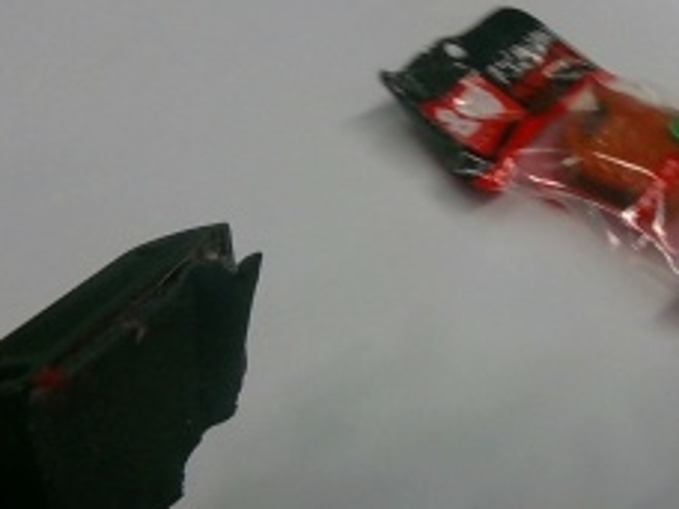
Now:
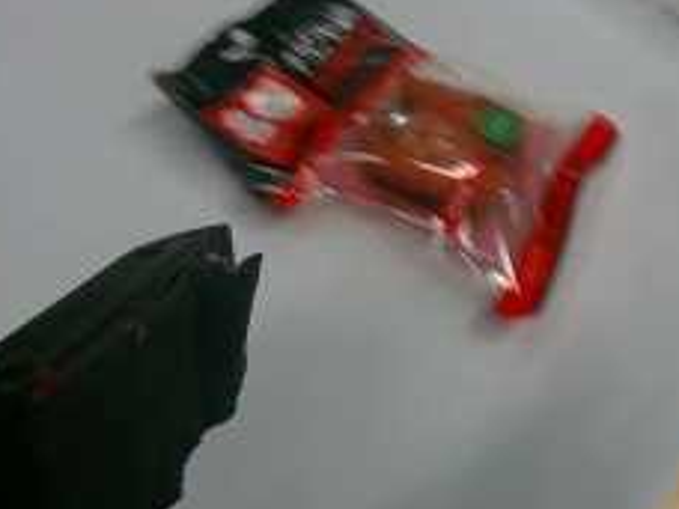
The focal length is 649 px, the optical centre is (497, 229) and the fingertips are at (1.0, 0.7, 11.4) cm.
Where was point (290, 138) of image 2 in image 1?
[492, 134]
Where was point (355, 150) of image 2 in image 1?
[552, 147]
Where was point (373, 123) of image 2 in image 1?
[570, 124]
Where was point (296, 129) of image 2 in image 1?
[497, 127]
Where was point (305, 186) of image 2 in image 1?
[506, 174]
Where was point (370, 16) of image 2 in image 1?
[564, 41]
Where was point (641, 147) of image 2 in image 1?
out of view
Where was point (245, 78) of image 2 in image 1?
[455, 84]
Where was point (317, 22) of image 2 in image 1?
[517, 43]
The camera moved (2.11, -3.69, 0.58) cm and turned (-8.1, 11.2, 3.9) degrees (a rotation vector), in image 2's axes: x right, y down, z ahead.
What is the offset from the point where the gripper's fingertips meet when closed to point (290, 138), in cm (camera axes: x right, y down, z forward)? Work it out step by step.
In image 1: (492, 134)
Lens distortion: small
Without the rotation = (492, 134) rotated by (8.1, -11.2, -3.9) degrees = (351, 39)
Disparity in y = 39 − 138 = -99 px
Pixels from centre = 39 − 229 = -190 px
Depth = (focal length × move down − pixels from centre × move ahead) / disparity = (649 × (-3.69) − (-190) × 0.58) / (-99) = (-2394.81 − (-110.2)) / (-99) = -2284.61 / (-99) = 23.1 cm
Right of the camera = (x − centre x) × depth / focal length = (290 − 497) × 23.1 / 649 = -7.4 cm
Down from the camera = (y − centre y) × depth / focal length = (138 − 229) × 23.1 / 649 = -3.2 cm
From the fingertips = (right, down, depth) − fingertips = (-7.4, -3.2, 23.1) − (1.0, 0.7, 11.4) = (-8.4, -3.9, 11.7) cm
Between the fingers? no
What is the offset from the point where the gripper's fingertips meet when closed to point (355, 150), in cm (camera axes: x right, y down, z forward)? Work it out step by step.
In image 1: (552, 147)
Lens distortion: small
Without the rotation = (552, 147) rotated by (8.1, -11.2, -3.9) degrees = (415, 51)
Disparity in y = 51 − 150 = -99 px
Pixels from centre = 51 − 229 = -178 px
Depth = (focal length × move down − pixels from centre × move ahead) / disparity = (649 × (-3.69) − (-178) × 0.58) / (-99) = (-2394.81 − (-103.24)) / (-99) = -2291.57 / (-99) = 23.1 cm
Right of the camera = (x − centre x) × depth / focal length = (355 − 497) × 23.1 / 649 = -5.1 cm
Down from the camera = (y − centre y) × depth / focal length = (150 − 229) × 23.1 / 649 = -2.8 cm
From the fingertips = (right, down, depth) − fingertips = (-5.1, -2.8, 23.1) − (1.0, 0.7, 11.4) = (-6.1, -3.5, 11.7) cm
Between the fingers? no
